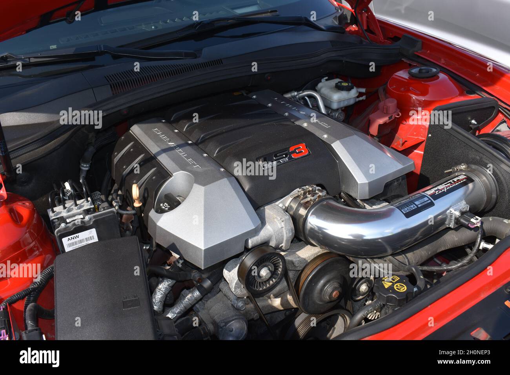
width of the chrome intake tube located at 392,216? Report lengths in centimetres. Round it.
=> About 10 cm across.
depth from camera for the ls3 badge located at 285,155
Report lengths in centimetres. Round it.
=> It's 156 cm away.
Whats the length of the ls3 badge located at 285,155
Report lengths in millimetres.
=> Roughly 115 mm at its longest.
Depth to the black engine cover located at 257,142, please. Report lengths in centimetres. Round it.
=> The camera is 159 cm from the black engine cover located at 257,142.
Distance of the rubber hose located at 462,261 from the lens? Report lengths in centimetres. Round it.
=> I'd estimate 153 cm.
